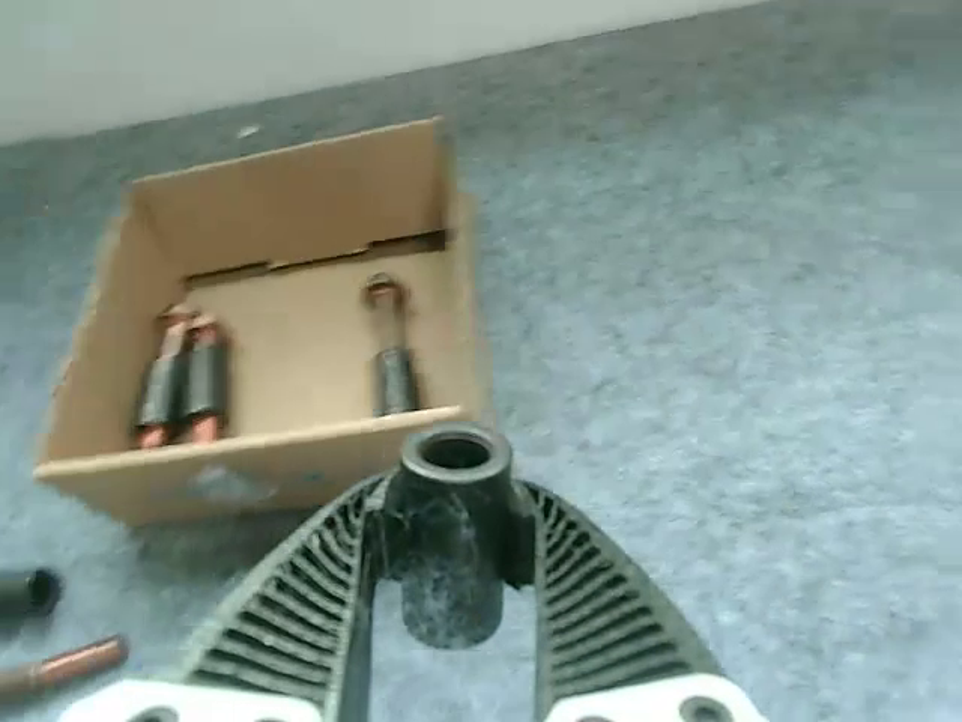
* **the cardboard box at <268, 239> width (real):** 0.16 meters.
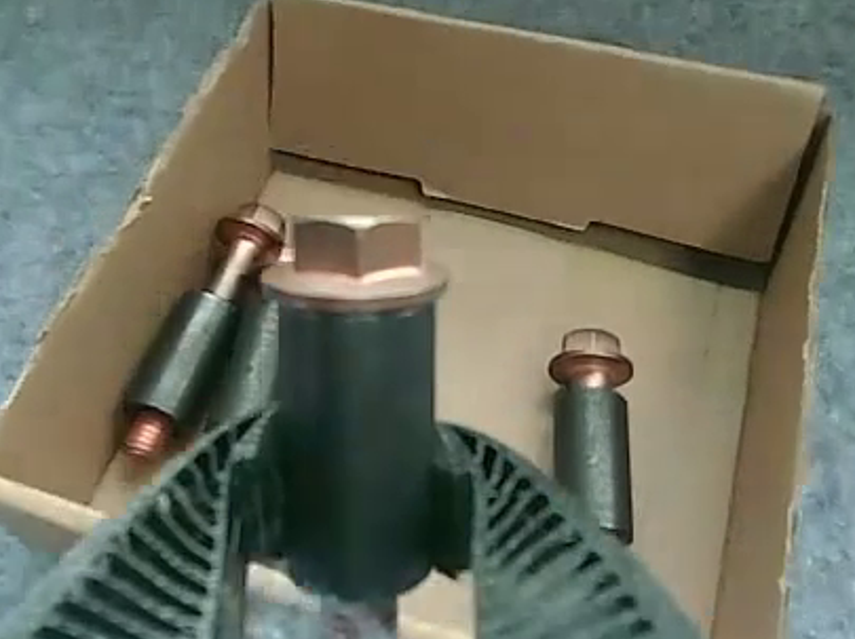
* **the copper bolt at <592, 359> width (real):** 0.02 meters.
